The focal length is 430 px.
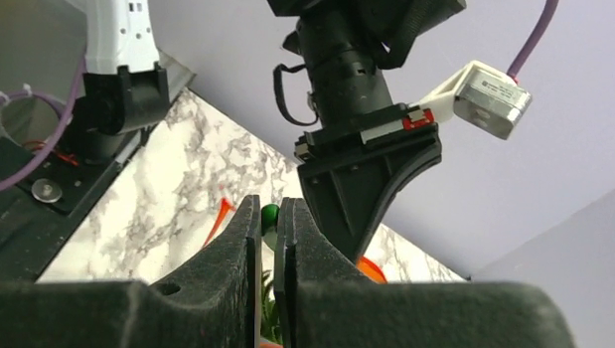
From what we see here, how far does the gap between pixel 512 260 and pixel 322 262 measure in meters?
0.96

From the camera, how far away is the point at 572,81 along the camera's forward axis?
702 millimetres

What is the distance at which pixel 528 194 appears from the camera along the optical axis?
846mm

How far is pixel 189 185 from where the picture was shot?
1.998ft

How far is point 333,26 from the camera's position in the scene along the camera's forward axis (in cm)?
30.6

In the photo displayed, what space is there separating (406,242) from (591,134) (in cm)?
38.2

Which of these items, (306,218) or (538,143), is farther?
(538,143)

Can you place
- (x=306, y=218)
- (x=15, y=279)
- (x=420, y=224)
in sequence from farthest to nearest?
(x=420, y=224) > (x=15, y=279) > (x=306, y=218)

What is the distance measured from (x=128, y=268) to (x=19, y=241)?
112 millimetres

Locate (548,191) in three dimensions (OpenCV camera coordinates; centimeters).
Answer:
(46.2, 3.3, 83.6)

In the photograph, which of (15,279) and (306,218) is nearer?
(306,218)

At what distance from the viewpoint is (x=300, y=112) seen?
79.0 cm

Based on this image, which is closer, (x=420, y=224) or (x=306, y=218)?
(x=306, y=218)

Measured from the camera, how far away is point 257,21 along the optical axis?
697 millimetres

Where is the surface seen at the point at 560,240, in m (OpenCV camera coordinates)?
(0.494, 0.128, 0.856)

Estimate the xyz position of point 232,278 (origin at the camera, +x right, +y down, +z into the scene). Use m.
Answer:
(-0.013, 0.019, 0.078)

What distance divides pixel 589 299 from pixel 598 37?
433 mm

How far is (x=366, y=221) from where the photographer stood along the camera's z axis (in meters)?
0.29

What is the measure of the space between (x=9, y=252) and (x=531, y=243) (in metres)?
0.91

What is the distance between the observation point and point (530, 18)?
649 mm

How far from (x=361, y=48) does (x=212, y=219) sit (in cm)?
37.3

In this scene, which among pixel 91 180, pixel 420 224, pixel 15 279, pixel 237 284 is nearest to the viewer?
pixel 237 284

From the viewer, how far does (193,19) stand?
0.71 m
